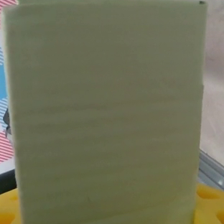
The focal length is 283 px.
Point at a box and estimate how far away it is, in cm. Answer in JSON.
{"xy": [106, 118], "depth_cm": 6.1}
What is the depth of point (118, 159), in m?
0.063
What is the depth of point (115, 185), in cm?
6.4
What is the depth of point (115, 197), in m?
0.064
